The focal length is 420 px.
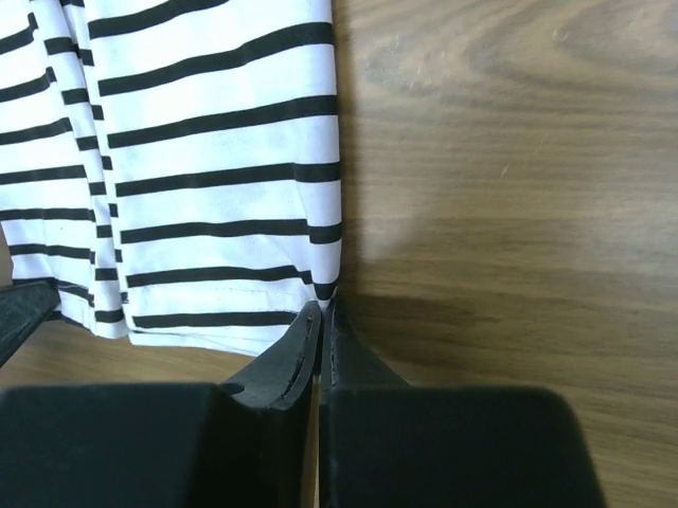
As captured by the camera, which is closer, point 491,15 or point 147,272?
point 491,15

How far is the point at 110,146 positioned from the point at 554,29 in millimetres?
157

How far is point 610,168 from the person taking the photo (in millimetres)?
101

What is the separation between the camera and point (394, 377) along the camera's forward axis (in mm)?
79

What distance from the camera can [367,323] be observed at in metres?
0.148

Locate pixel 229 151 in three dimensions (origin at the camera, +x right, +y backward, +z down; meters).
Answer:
(-0.039, -0.144, -0.036)

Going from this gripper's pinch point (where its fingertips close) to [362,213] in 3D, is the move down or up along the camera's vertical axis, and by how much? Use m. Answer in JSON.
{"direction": "up", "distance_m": 0.033}

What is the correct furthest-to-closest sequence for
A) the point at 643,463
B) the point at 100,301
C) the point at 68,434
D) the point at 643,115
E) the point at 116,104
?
the point at 100,301 → the point at 116,104 → the point at 643,463 → the point at 643,115 → the point at 68,434

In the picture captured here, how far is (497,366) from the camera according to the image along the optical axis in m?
0.131

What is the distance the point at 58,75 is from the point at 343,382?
17.1cm

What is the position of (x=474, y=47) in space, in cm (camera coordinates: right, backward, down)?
(3.4, -10.6, -5.4)

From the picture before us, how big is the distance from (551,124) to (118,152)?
0.154 meters

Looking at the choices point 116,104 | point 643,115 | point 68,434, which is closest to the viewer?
point 68,434

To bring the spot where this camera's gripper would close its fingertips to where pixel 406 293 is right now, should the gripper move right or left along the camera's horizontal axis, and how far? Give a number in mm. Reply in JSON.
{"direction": "right", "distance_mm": 27}

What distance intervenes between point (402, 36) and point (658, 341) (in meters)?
0.106

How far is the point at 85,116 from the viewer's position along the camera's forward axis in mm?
168

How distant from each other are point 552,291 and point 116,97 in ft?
0.542

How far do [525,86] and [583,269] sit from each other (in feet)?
0.164

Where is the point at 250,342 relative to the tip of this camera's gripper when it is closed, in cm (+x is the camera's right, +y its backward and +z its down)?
(-3.1, -2.0, 1.5)

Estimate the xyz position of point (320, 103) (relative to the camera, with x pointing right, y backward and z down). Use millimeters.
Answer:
(-6, -123, -45)

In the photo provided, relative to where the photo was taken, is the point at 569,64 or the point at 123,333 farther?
the point at 123,333

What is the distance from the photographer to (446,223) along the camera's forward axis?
0.407ft

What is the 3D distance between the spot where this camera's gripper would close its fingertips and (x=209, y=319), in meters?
0.054

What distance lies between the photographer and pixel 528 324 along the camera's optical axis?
12.3 cm

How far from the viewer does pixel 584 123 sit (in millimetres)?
101

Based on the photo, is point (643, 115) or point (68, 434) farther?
point (643, 115)

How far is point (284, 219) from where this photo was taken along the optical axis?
0.470 ft
